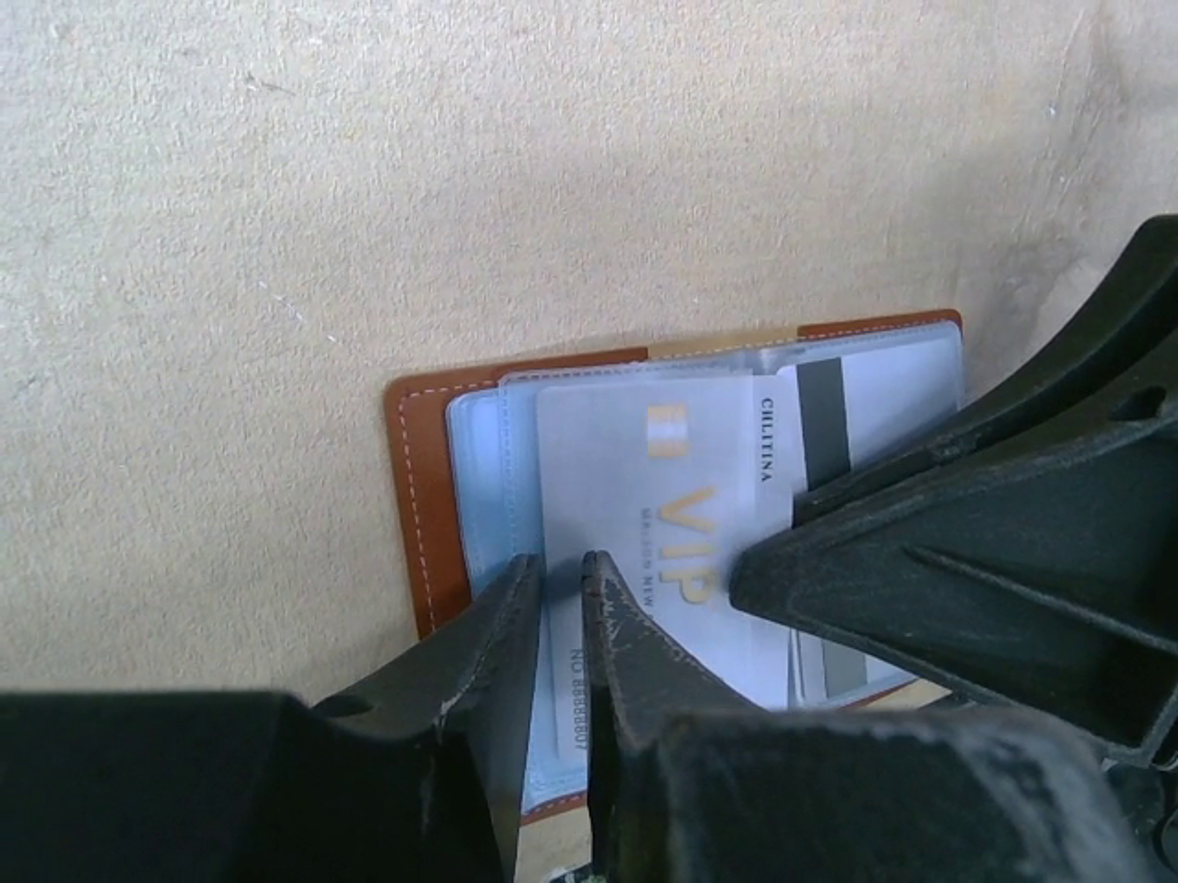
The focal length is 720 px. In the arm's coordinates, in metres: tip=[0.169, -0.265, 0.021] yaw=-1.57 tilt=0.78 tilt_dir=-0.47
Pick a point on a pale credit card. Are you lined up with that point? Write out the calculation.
Pale credit card: at (665, 477)
Going straight down, the gripper lands at: (552, 562)
Error right in the image: about 0.025 m
Error up in the image: about 0.017 m
Image right, in the arm's axes = (cos(yaw), sin(yaw)) = (cos(-1.57), sin(-1.57)) = (0.001, -1.000)
Image up, in the arm's axes = (-sin(yaw), cos(yaw)) = (1.000, 0.001)
Move = error right * image right + error up * image up = 0.025 * (0.001, -1.000) + 0.017 * (1.000, 0.001) = (0.017, -0.025) m
New position = tip + move = (0.169, -0.265) + (0.017, -0.025) = (0.186, -0.290) m
Distance to move = sqrt(0.017^2 + (-0.025)^2) = 0.030 m
Lined up (within 0.02 m)? 0.030 >= 0.02, so no
